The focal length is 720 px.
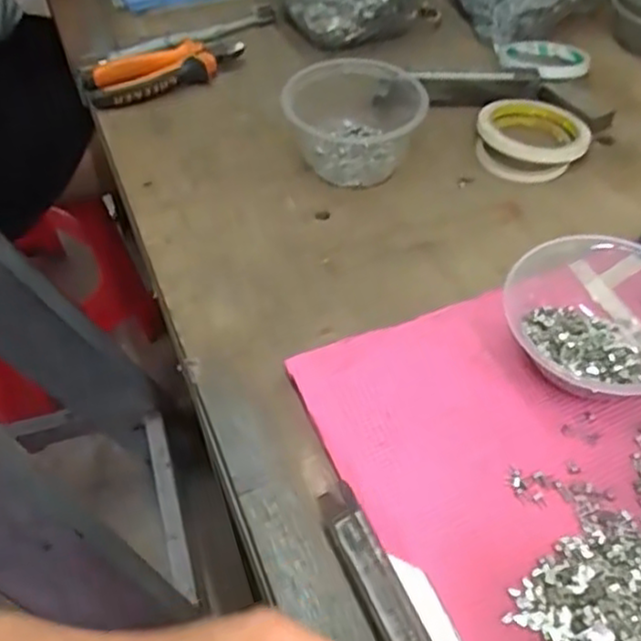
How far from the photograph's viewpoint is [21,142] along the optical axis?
38.15 inches

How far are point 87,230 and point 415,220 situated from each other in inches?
40.13

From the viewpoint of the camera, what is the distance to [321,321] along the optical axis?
512mm

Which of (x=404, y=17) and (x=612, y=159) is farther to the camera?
(x=404, y=17)

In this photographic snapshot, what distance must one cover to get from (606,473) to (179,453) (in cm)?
88.3

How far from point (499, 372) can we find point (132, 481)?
0.870 meters

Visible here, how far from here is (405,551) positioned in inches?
15.28

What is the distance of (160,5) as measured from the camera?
783mm

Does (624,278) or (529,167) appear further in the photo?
(529,167)

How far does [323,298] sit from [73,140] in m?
0.606

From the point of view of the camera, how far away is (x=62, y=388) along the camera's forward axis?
1.025 metres

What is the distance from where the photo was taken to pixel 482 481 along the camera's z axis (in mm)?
412

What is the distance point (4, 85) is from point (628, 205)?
72.7cm

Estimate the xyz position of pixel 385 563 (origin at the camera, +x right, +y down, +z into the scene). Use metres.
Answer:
(0.034, 0.126, 0.370)

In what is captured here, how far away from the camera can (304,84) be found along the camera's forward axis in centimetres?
59.2

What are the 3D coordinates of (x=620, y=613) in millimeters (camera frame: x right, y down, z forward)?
(152, 148, 353)

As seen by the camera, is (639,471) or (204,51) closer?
(639,471)

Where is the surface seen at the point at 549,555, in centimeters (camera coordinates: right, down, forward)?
(12.4, 12.7, 38.1)

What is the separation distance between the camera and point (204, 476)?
1197 millimetres

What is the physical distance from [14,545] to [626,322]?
54.4 centimetres

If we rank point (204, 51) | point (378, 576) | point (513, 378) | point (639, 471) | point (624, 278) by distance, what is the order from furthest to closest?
point (204, 51)
point (624, 278)
point (513, 378)
point (639, 471)
point (378, 576)

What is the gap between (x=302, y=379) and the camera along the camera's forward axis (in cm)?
46.3

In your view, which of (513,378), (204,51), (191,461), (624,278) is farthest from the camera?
(191,461)
